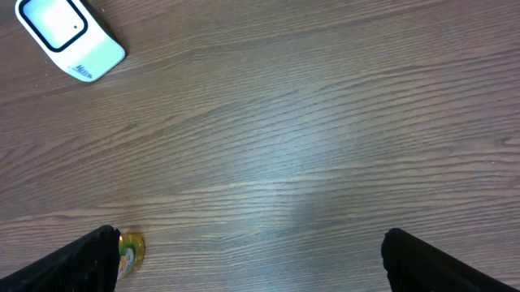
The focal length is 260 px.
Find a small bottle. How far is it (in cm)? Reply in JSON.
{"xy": [131, 239], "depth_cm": 37.8}
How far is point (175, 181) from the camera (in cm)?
40.0
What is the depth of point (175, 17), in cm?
43.6
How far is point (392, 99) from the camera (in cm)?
36.2
